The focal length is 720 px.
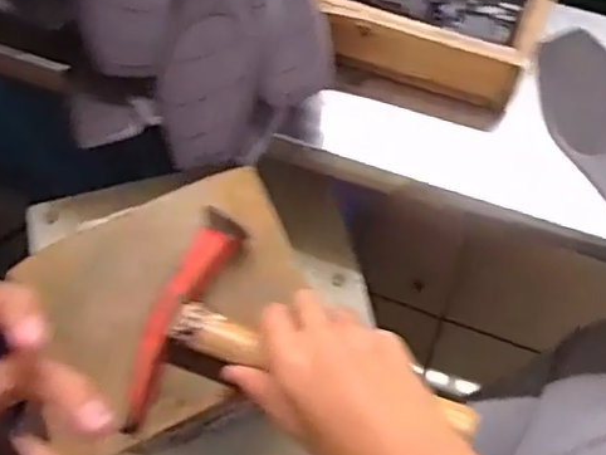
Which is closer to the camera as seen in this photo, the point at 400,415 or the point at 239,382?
the point at 400,415

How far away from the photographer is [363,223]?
4.148ft

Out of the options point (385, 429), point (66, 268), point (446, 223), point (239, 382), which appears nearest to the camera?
point (385, 429)

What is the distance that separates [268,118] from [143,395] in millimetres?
234

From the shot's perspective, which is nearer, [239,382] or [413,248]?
[239,382]

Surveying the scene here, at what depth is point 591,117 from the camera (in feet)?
1.796

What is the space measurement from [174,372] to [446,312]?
2.869 feet

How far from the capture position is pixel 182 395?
468 mm

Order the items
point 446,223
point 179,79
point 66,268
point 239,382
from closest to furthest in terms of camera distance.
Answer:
1. point 239,382
2. point 66,268
3. point 179,79
4. point 446,223

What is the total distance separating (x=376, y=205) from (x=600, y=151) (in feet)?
2.402

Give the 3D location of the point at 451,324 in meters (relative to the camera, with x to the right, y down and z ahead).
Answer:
(0.265, 0.173, 1.272)

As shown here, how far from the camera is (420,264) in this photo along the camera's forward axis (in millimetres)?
1271

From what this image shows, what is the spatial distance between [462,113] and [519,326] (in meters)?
0.763

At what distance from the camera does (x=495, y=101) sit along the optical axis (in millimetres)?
537

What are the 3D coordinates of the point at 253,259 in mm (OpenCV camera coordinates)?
(-33, 21, 484)

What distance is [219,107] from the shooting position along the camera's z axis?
53.1cm

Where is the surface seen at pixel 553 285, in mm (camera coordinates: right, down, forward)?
(423, 98, 1203)

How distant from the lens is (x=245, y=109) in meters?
0.534

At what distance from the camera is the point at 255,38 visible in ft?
1.724

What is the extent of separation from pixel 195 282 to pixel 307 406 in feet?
0.400

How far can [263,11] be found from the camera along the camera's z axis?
1.711ft

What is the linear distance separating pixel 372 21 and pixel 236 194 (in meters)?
0.163

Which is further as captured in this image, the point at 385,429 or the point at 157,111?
the point at 157,111
